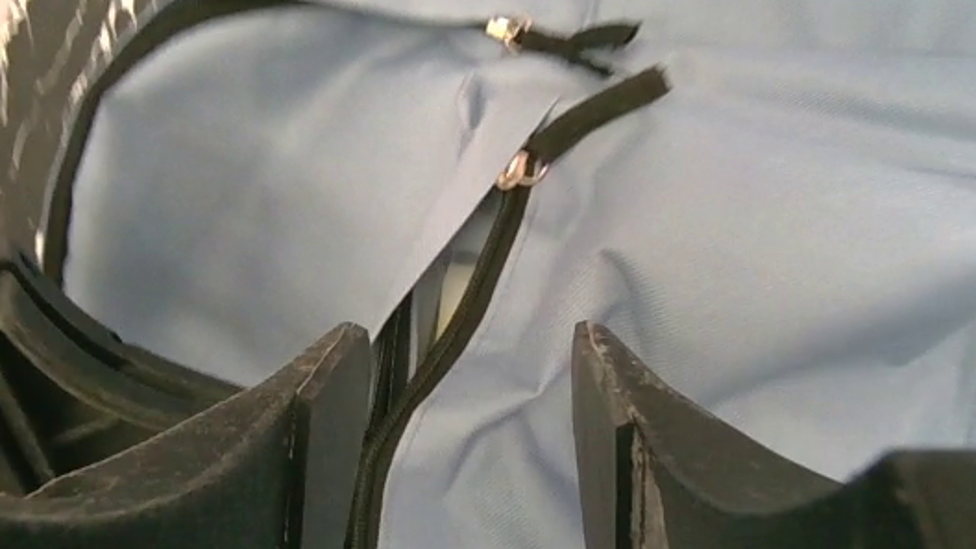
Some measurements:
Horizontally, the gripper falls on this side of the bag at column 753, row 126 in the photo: left
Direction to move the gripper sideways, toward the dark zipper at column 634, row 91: right.
